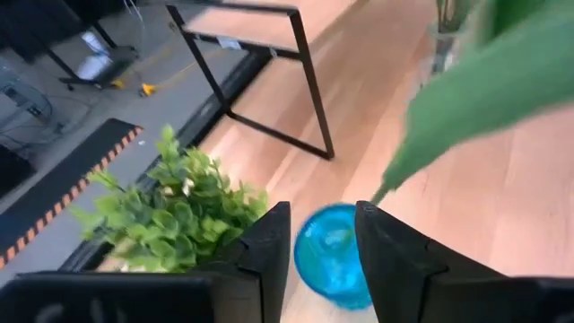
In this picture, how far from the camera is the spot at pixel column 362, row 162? 13.6 inches.
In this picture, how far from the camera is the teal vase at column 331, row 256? 7.8 inches.
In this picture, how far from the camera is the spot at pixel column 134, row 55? 124.3 inches.
